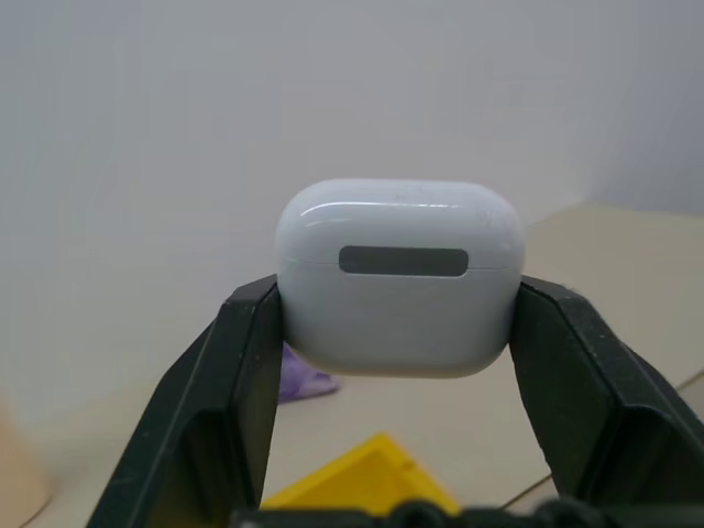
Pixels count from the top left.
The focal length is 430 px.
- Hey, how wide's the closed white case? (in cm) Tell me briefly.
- Just about 4.8 cm.
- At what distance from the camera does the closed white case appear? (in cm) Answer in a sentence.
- Its depth is about 8.4 cm.
